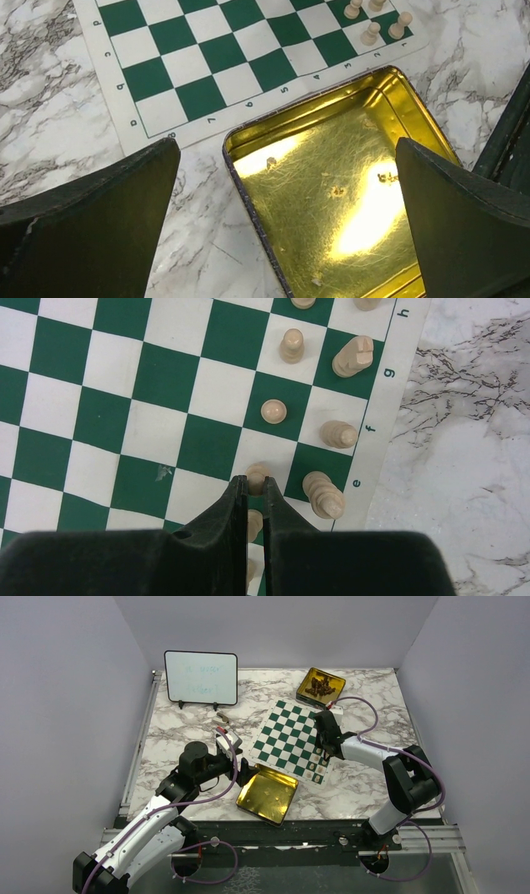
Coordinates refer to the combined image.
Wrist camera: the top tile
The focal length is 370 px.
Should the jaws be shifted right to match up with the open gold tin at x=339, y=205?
Yes

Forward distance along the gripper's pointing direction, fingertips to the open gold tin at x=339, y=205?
0.053 metres from the fingertips.

